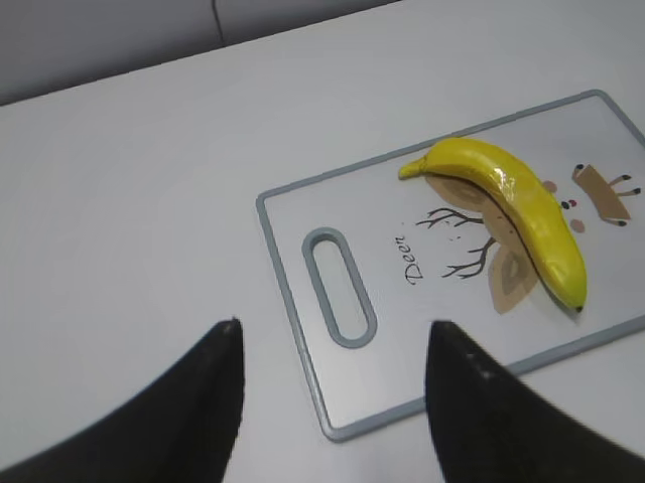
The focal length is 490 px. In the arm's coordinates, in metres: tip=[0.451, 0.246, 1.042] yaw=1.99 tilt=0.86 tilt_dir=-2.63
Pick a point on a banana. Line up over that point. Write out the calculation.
Banana: pixel (476, 161)
Spot straight below the gripper: (367, 454)
Offset right in the picture ≈ 0.103 m
Offset up in the picture ≈ 0.229 m
Picture right, in the arm's axes = (cos(yaw), sin(yaw)) = (cos(1.99), sin(1.99)) = (-0.407, 0.913)
Picture up, in the arm's axes = (-sin(yaw), cos(yaw)) = (-0.913, -0.407)
Move = offset right × picture right + offset up × picture up = 0.103 × (-0.407, 0.913) + 0.229 × (-0.913, -0.407) = (-0.251, 0.001) m
Target = tip + move = (0.451, 0.246) + (-0.251, 0.001) = (0.200, 0.247) m
Distance to move = √((-0.251)² + 0.001²) = 0.251 m
Lined up before the move (within 0.02 m)? 0.251 ≥ 0.02, so no
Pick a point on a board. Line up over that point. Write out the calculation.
Board: pixel (424, 249)
Spot straight below the gripper: (367, 454)
Offset right in the picture ≈ 0.055 m
Offset up in the picture ≈ 0.161 m
Picture right, in the arm's axes = (cos(yaw), sin(yaw)) = (cos(1.99), sin(1.99)) = (-0.407, 0.913)
Picture up, in the arm's axes = (-sin(yaw), cos(yaw)) = (-0.913, -0.407)
Move = offset right × picture right + offset up × picture up = 0.055 × (-0.407, 0.913) + 0.161 × (-0.913, -0.407) = (-0.169, -0.015) m
Target = tip + move = (0.451, 0.246) + (-0.169, -0.015) = (0.282, 0.231) m
Distance to move = √((-0.169)² + (-0.015)²) = 0.170 m
Lined up before the move (within 0.02 m)? 0.170 ≥ 0.02, so no
